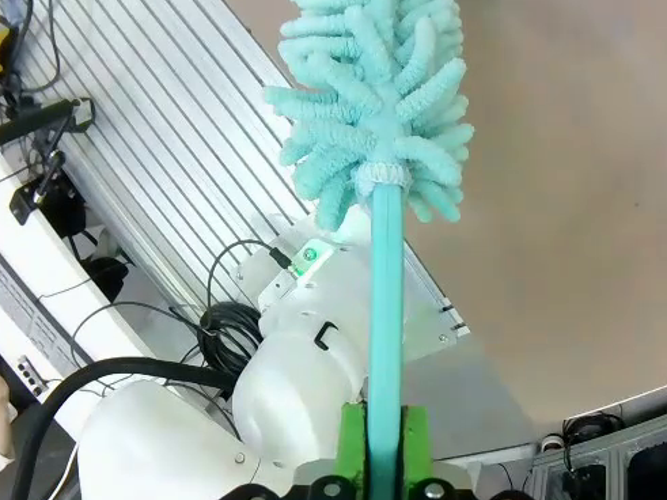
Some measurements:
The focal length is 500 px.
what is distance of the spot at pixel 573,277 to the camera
14.7 inches

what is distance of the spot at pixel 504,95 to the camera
13.0 inches

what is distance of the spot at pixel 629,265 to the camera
13.6 inches

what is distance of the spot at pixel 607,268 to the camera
14.0 inches

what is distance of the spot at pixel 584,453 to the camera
43.4 inches

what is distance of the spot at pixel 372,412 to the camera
4.8 inches

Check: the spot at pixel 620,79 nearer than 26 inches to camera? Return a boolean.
True

